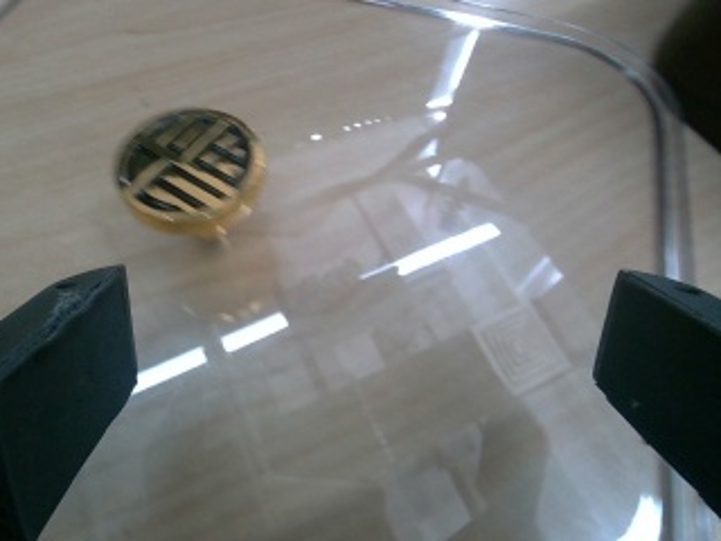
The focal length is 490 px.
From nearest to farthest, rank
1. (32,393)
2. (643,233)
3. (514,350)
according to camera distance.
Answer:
(32,393)
(514,350)
(643,233)

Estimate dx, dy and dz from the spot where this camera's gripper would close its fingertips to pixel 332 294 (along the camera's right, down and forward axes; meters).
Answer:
(-0.008, -0.001, 0.016)

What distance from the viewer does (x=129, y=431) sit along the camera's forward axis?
4.27 inches

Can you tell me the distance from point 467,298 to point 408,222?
2.8cm

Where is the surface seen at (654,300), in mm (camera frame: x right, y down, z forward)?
(45, 5, 78)

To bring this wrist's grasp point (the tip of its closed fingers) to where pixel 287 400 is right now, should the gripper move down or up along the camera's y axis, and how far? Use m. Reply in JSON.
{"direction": "down", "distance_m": 0.023}

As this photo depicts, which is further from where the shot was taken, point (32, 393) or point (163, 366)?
point (163, 366)

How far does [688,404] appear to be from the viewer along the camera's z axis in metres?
0.074

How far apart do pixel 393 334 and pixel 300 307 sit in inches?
0.97

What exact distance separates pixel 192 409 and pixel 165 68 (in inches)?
4.81

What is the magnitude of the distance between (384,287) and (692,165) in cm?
10.9

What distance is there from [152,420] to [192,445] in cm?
1.2

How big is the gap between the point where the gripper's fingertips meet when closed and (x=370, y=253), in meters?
0.026

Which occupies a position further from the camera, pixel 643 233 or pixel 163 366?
pixel 643 233

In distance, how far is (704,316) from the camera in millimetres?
72

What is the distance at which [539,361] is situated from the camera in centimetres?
12.5

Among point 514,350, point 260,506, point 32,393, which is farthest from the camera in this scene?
point 514,350

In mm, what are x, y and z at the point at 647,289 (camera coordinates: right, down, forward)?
(45, 3, 80)

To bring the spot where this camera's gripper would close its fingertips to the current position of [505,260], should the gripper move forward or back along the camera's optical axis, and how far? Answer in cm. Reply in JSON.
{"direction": "forward", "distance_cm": 2.5}

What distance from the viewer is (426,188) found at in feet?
0.491

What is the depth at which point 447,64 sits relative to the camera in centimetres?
17.8

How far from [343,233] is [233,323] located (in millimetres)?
40

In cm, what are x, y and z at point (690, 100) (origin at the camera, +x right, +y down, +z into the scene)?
(10.8, -5.6, 17.0)

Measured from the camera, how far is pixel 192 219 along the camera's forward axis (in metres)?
0.099

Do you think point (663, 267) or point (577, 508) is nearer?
point (577, 508)

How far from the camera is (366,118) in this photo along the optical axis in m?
0.162

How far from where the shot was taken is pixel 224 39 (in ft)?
0.583
